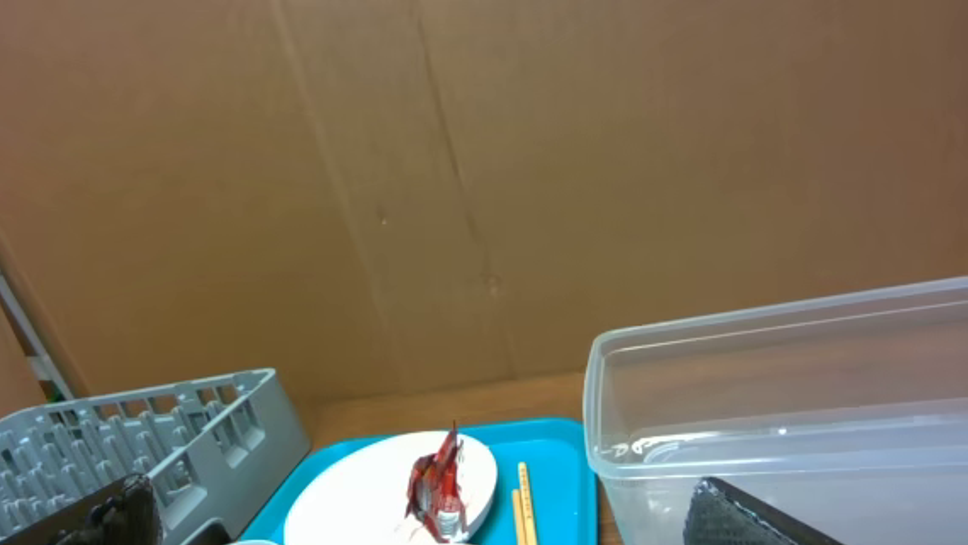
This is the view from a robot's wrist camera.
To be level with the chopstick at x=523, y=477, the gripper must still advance 11.3 in.
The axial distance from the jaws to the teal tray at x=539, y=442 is 13.4 in.
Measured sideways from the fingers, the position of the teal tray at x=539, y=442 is 4.2 in right.
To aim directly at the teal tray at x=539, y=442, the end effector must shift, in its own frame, down.
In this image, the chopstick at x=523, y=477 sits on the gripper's right.
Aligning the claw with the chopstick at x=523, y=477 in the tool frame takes 3.3 in right and 9.9 in down.
